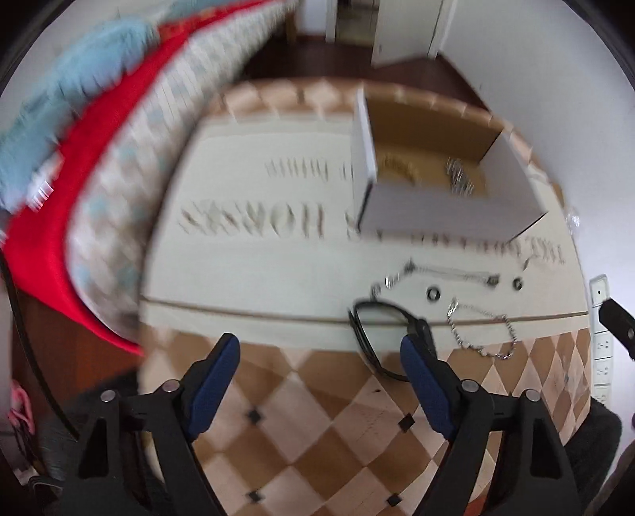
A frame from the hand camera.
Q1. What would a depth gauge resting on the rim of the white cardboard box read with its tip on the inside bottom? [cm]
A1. 6.9

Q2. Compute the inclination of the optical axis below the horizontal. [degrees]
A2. 68

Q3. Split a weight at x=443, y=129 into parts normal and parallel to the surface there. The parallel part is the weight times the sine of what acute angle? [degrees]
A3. 87

